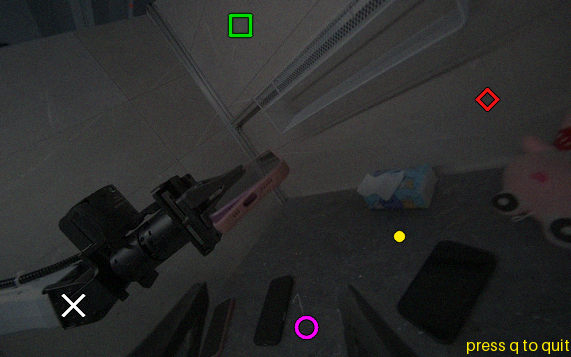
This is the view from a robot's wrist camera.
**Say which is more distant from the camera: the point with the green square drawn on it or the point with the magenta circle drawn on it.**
point with the green square drawn on it

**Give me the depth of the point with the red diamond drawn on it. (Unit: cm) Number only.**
38.8

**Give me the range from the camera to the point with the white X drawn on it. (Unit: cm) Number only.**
24.1

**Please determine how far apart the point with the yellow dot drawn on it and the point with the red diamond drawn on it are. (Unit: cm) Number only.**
30.2

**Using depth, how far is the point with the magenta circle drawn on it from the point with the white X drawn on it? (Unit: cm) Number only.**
37.0

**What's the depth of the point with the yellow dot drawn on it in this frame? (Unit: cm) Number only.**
42.3

